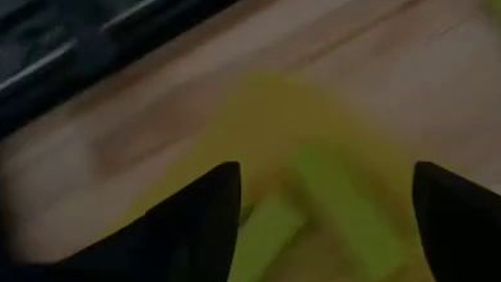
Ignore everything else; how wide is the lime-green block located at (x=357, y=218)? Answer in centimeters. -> 2.3 cm.
